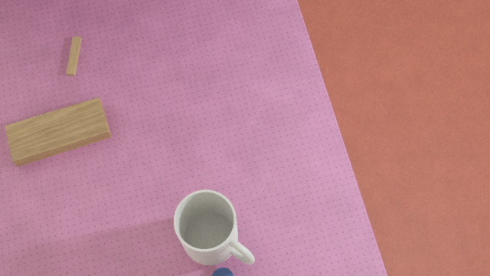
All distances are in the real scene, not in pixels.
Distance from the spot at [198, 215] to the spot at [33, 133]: 28cm
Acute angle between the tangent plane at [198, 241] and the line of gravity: 90°
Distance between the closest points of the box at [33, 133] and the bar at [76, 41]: 6cm
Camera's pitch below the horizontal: 69°
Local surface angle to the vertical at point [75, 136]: 90°
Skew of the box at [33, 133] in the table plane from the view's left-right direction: 19°
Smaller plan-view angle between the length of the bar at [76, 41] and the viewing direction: 4°
